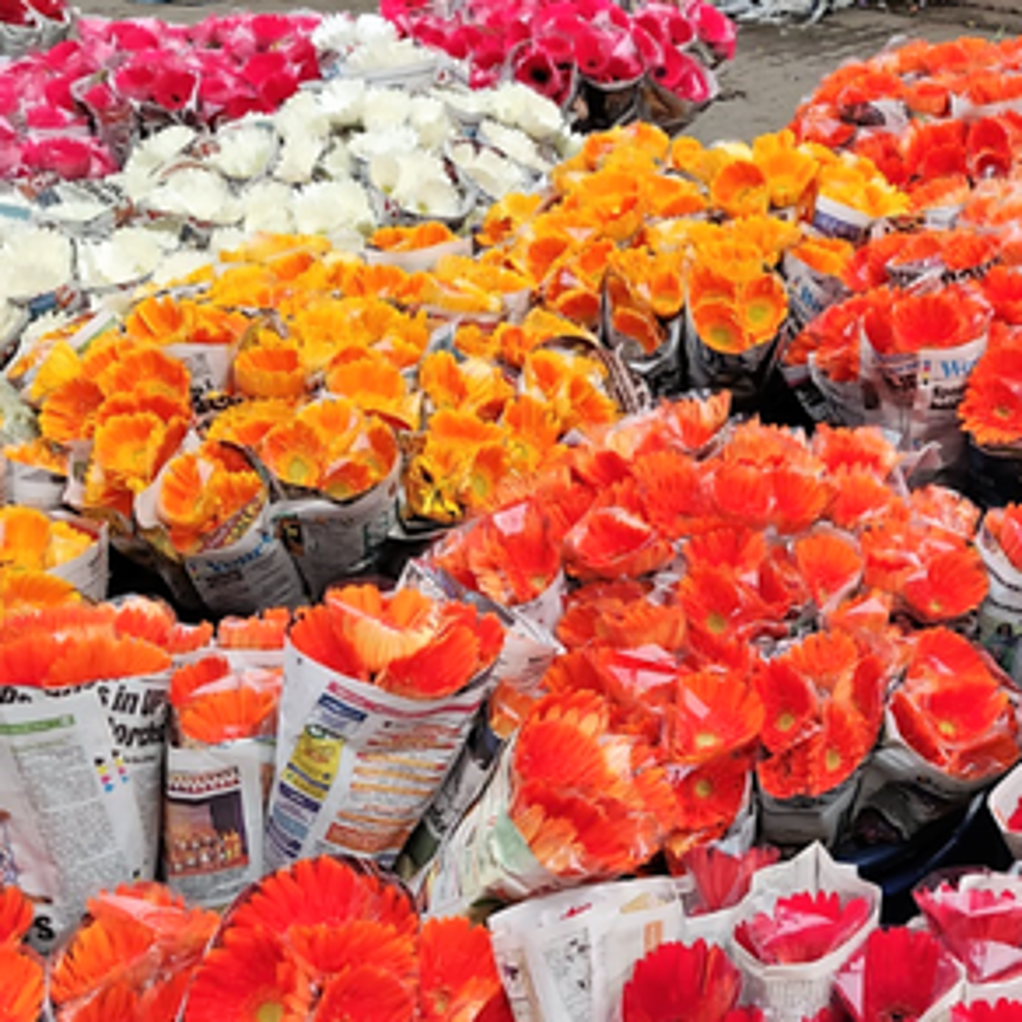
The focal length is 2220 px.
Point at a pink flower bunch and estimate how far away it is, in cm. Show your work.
Position in the image: (565, 26)
Edge pixels: (383, 1), (733, 50)
Size in pixels = sqrt((733 - 383)^2 + (50 - 1)^2) = 353 px
Actual size ≈ 56.2 cm
Distance = focal length * actual size / size in pixels = 2220 * 56.2 / 353 = 353.4 cm
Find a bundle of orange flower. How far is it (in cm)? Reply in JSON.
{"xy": [992, 110], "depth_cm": 283.5}
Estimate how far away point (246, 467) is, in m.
1.904
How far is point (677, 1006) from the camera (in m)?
1.336
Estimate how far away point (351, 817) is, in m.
1.501
